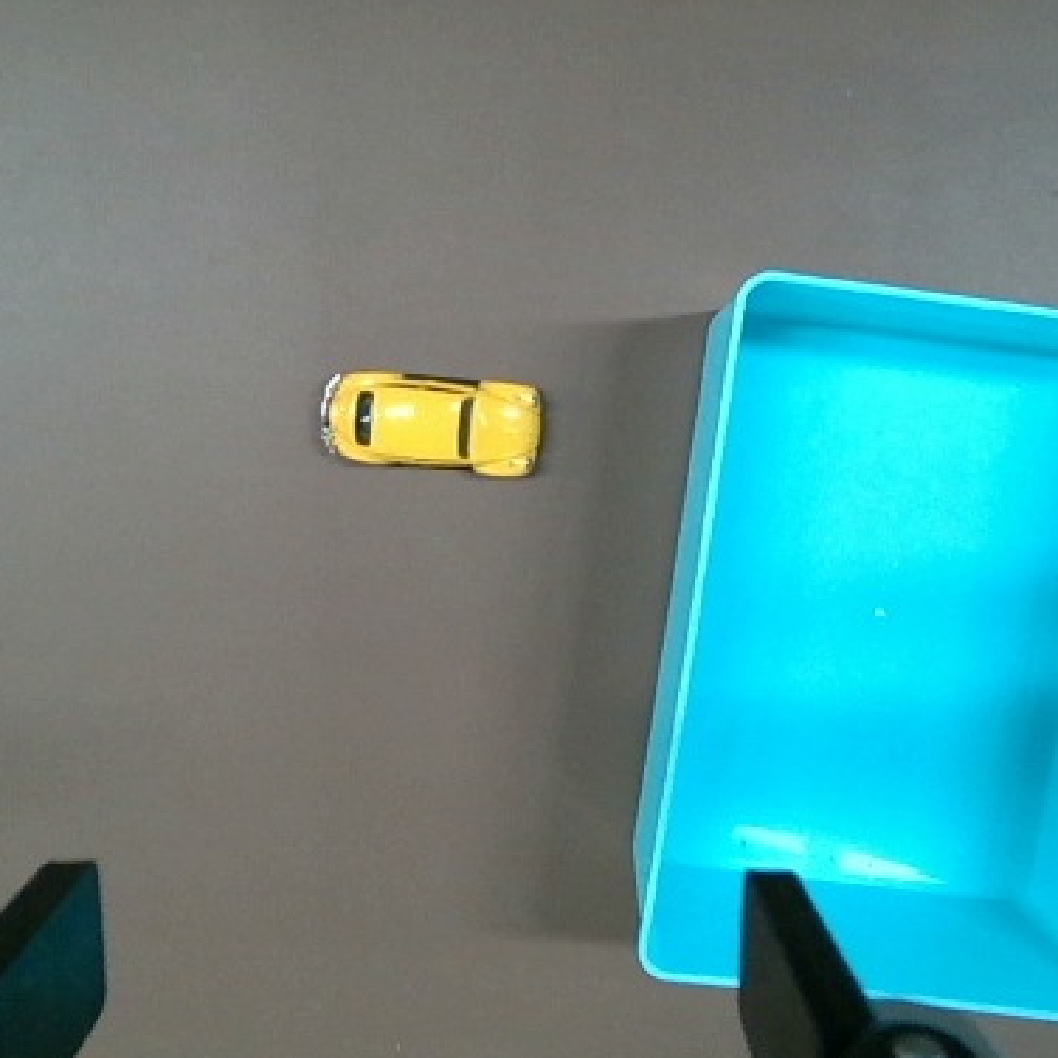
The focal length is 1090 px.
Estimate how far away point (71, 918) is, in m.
0.139
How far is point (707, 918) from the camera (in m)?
0.548
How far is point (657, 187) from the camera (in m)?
0.555
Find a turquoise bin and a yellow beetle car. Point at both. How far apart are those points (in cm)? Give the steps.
Turquoise bin: pixel (969, 521), depth ~ 57.5 cm
Yellow beetle car: pixel (381, 415), depth ~ 53.5 cm
Offset in the image plane ~ 31.1 cm
Depth offset = 57.5 - 53.5 = 4.0 cm
Straight-line distance = sqrt(offset in the image plane**2 + depth offset**2) = sqrt(31.1**2 + 4.0**2) = 31.4 cm
